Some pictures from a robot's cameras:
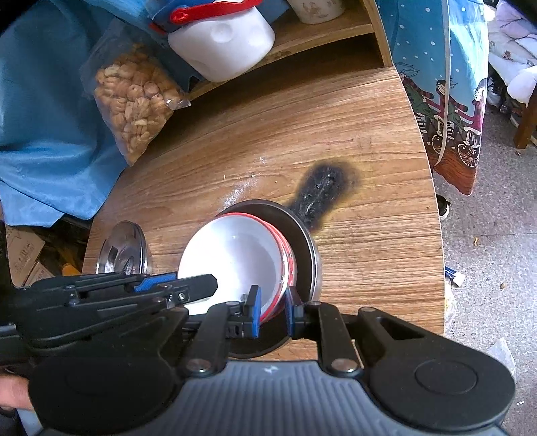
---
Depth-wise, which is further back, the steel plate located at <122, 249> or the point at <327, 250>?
Out of the steel plate located at <122, 249> and the point at <327, 250>, the one further from the camera is the steel plate located at <122, 249>.
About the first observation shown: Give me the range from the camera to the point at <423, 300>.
The photo places the point at <423, 300> at a depth of 15.6 cm.
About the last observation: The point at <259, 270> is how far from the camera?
From where the picture was taken, the point at <259, 270> is about 16.5 cm away.
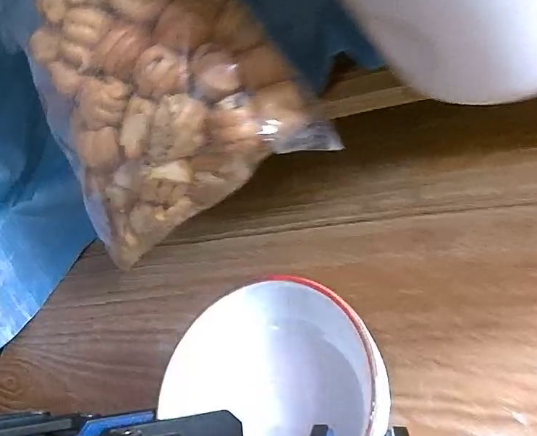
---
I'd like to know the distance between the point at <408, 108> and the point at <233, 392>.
The distance separating the point at <408, 108> and the point at <233, 392> is roughly 21.8 cm.
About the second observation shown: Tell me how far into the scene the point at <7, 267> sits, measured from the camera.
From the lens, the point at <7, 267> is about 49.0 cm away.
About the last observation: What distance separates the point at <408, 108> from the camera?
The z-distance from the camera to the point at <408, 108> is 32.3 cm.
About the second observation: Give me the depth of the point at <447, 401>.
The depth at the point at <447, 401> is 20.7 cm.
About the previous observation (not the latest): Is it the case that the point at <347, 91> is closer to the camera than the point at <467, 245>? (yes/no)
Yes
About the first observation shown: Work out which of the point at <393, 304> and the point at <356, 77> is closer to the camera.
The nearer to the camera, of the point at <393, 304> and the point at <356, 77>, is the point at <393, 304>.
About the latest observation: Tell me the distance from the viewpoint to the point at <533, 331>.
Relative to the camera, the point at <533, 331> sits at a depth of 19.9 cm.
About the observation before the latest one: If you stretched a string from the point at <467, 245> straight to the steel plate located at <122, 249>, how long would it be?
The straight-line distance between the point at <467, 245> and the steel plate located at <122, 249> is 99.9 cm.
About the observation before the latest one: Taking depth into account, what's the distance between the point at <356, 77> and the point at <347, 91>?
The distance of the point at <356, 77> from the point at <347, 91> is about 2.8 cm.
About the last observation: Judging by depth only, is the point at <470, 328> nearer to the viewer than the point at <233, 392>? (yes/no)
No
